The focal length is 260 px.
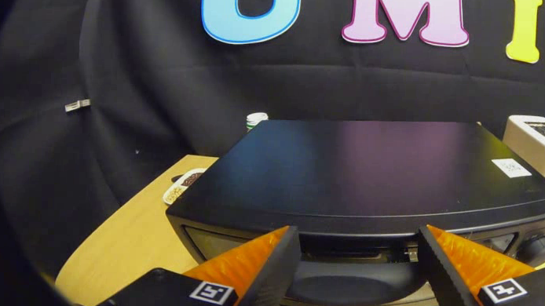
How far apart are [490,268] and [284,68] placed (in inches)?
25.71

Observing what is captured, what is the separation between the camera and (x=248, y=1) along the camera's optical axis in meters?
0.577

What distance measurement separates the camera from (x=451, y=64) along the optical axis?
529 mm

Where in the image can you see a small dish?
[182, 183]

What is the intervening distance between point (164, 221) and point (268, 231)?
395 mm

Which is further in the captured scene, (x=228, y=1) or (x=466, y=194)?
(x=228, y=1)

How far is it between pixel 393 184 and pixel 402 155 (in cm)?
5.5

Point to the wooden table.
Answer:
[112,260]

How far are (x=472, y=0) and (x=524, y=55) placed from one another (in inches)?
10.99

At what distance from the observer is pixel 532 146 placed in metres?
0.269

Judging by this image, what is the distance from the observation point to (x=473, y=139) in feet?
0.716

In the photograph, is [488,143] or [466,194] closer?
[466,194]

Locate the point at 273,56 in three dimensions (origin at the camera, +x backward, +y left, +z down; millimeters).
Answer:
(-632, 10, -282)

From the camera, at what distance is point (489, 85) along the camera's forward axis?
524 mm

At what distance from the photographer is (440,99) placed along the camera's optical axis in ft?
1.908

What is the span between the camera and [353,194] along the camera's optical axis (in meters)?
0.173

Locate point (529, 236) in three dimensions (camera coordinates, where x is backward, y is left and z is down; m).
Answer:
(-0.104, -0.168, 0.079)

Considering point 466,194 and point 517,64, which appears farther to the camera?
point 517,64

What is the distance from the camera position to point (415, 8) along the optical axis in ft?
1.592

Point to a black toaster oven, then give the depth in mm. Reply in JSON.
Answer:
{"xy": [372, 178], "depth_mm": 187}
